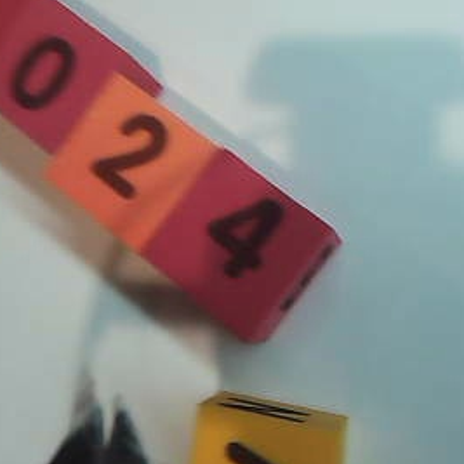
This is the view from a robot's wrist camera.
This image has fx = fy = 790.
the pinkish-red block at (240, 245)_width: 0.053 m
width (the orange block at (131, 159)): 0.050 m
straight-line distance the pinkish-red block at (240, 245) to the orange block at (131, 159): 0.053 m
